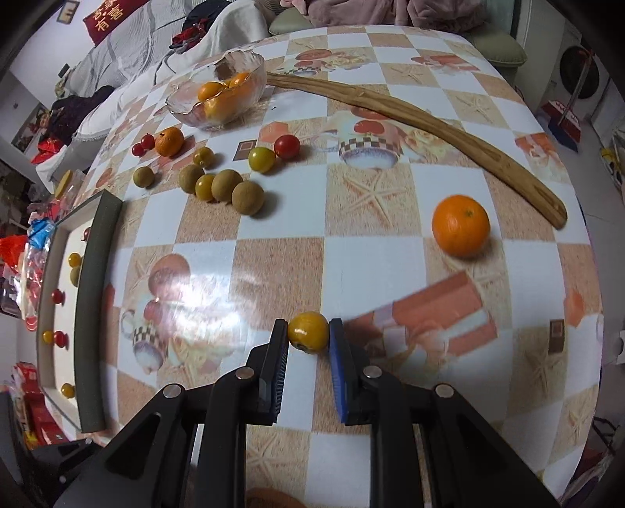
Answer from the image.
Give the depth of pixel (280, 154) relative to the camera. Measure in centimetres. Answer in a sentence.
The z-distance from the camera to pixel (280, 154) is 17.5 cm.
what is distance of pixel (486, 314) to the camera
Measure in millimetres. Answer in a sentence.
Along the camera's viewing axis, pixel (486, 314) is 119 mm out.
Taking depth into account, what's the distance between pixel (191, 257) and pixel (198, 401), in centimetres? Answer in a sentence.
The segment joining pixel (191, 257) and pixel (198, 401) has a length of 13.5 cm.
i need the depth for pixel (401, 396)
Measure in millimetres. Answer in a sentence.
Along the camera's viewing axis, pixel (401, 396) is 64 mm out.
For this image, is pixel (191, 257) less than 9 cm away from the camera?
No
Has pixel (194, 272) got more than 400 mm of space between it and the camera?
No
